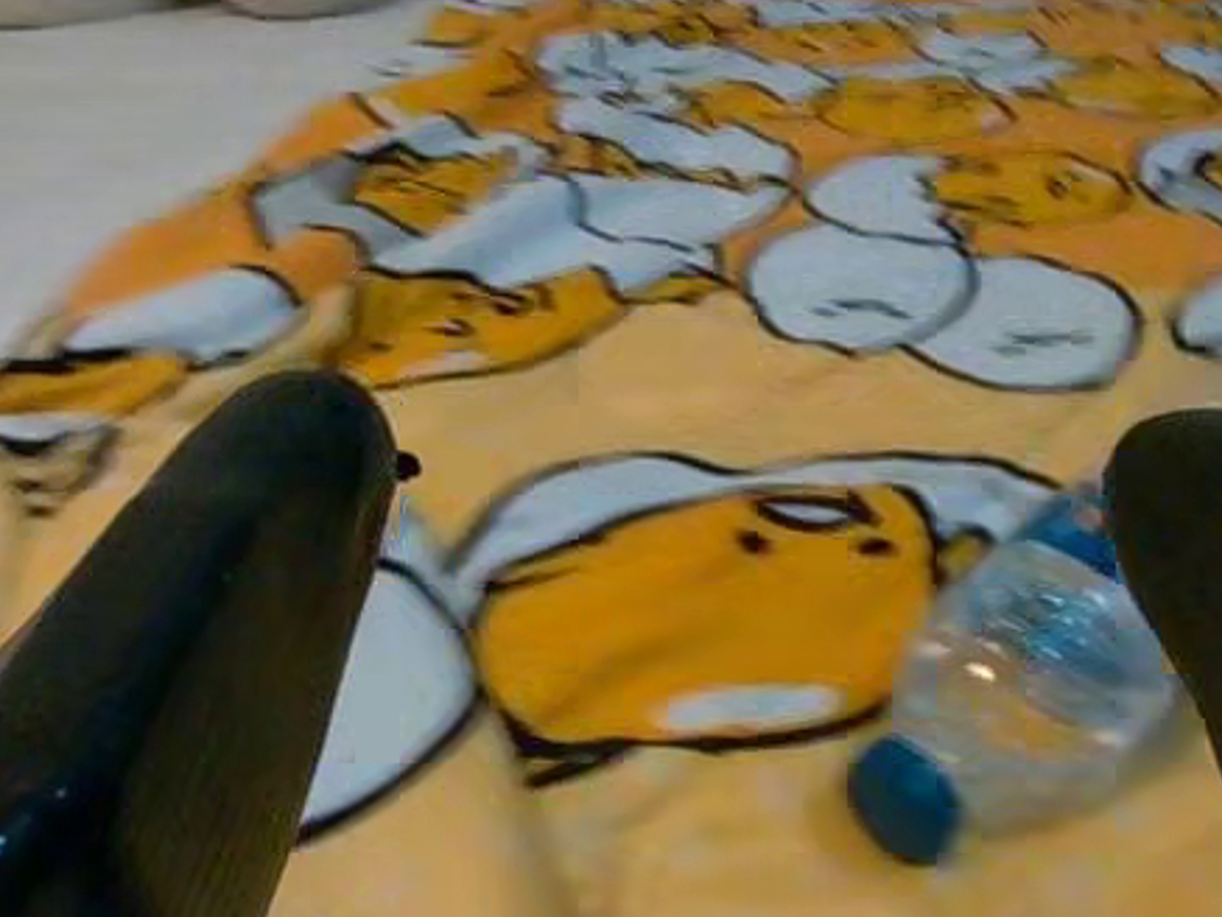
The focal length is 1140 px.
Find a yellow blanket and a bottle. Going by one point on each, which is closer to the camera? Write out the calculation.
Yellow blanket: at (745, 278), depth: about 57.4 cm
Bottle: at (1038, 683), depth: about 29.3 cm
Compare the depths: 29.3 < 57.4
Answer: bottle
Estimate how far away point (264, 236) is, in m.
0.609
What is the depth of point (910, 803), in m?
0.272
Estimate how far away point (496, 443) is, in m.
0.430
